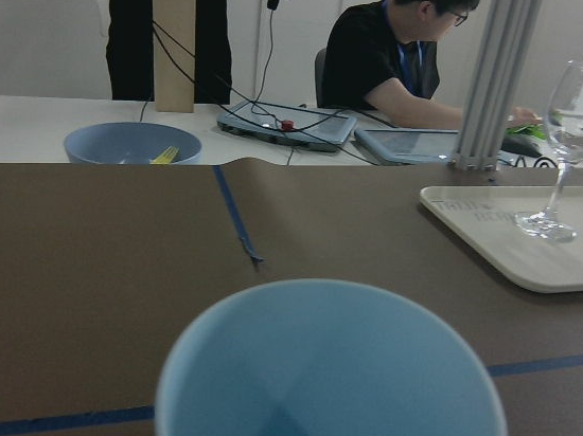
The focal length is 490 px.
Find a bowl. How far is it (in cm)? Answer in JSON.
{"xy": [107, 143], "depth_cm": 78.0}
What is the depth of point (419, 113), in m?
1.273
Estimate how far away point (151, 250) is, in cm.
46.4
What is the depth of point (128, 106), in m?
1.213
